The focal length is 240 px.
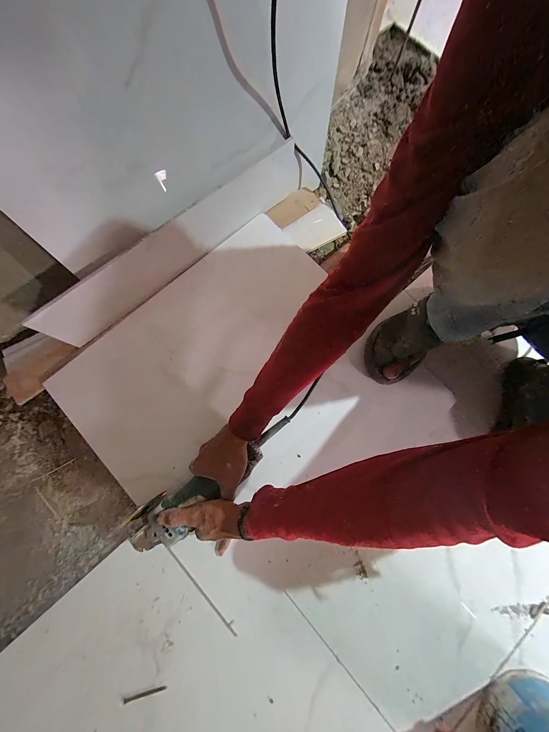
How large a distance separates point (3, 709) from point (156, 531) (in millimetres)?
384

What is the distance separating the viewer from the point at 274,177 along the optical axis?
0.510 meters

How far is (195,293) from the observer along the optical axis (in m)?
0.557

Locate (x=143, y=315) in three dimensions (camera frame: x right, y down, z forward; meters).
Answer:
(-0.285, -0.109, 0.521)

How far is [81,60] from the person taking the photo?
23.0 cm

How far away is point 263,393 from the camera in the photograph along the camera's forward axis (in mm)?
353

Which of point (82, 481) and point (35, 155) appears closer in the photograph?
point (35, 155)

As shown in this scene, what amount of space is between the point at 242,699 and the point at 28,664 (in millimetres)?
364

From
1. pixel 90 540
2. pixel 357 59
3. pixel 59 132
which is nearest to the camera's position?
pixel 59 132

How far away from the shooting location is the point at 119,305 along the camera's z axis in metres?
0.484

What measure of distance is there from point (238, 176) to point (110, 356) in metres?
0.439

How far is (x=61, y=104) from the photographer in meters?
0.254

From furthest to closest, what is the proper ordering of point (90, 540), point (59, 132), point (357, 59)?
point (357, 59) → point (90, 540) → point (59, 132)

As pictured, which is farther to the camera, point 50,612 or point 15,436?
point 15,436

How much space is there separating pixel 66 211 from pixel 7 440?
1.604ft

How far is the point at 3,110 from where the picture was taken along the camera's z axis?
241mm

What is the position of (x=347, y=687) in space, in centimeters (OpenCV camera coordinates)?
(12.4, 54.2, 40.3)

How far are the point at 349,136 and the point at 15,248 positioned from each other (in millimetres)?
811

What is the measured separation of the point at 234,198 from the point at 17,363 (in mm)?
570

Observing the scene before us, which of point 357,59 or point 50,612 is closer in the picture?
point 50,612

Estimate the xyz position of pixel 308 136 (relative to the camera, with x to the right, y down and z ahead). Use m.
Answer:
(0.069, -0.468, 0.488)

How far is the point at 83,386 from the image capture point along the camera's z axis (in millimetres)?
481

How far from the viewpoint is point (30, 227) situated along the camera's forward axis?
0.348 meters
